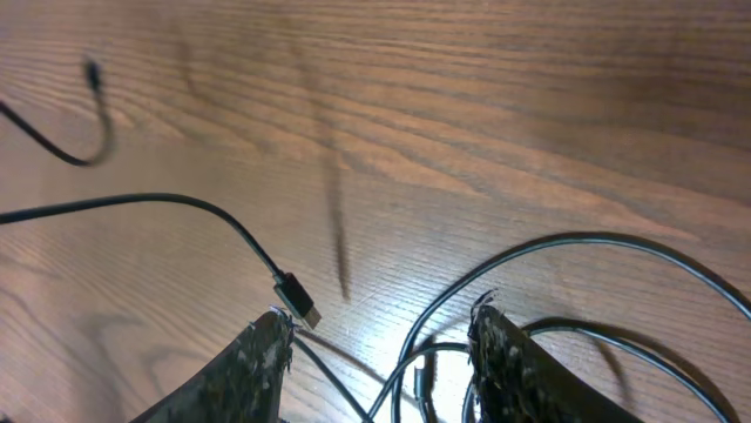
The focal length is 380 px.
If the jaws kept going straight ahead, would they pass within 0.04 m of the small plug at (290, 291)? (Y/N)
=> N
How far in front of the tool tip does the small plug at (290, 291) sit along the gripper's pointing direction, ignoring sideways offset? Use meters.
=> 0.143 m
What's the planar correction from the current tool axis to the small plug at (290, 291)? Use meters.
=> left 0.057 m; down 0.089 m
